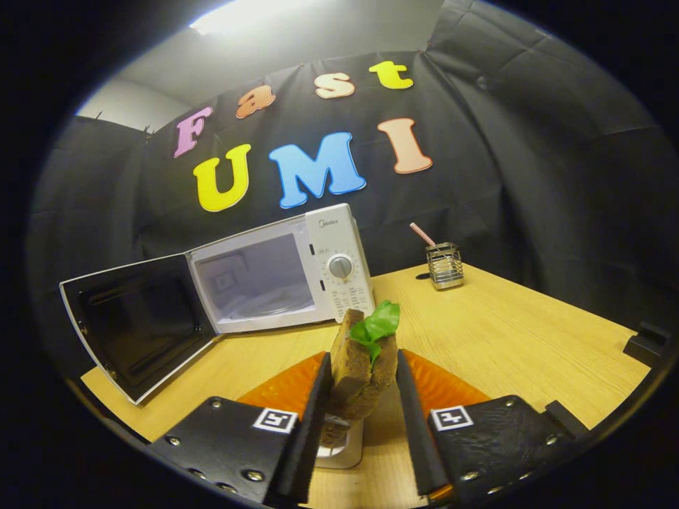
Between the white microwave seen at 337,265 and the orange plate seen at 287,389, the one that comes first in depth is the orange plate.
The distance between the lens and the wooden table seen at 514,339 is 0.218 metres.
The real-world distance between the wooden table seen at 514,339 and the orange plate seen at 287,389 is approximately 0.286 metres.
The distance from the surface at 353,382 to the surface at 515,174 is 0.863 metres.
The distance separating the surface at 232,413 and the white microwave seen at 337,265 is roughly 0.343 metres.
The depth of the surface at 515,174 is 0.585 metres.
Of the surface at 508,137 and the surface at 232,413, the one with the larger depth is the surface at 508,137.
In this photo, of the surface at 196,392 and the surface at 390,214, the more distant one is the surface at 390,214.
